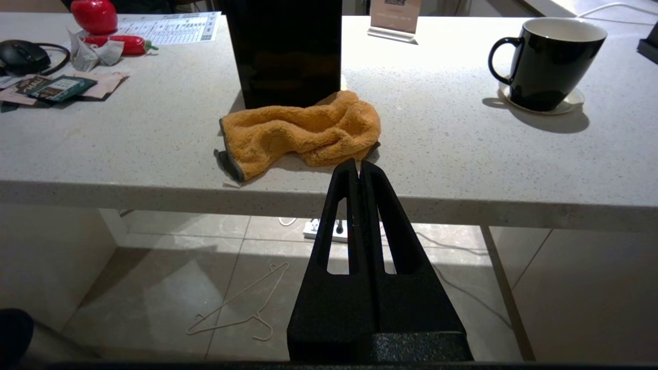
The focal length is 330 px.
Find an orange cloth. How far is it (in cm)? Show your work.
Pixel: (300, 131)
Edges: (225, 149), (379, 120)
Size in pixels = sqrt((379 - 225)^2 + (149 - 120)^2) = 157 px
Real size ≈ 17.1 cm
Distance from the camera = focal length * real size / size in pixels = 330 * 17.1 / 157 = 35.9 cm
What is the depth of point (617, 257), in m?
0.785
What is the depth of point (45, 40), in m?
0.692
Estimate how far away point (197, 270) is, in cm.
141.8
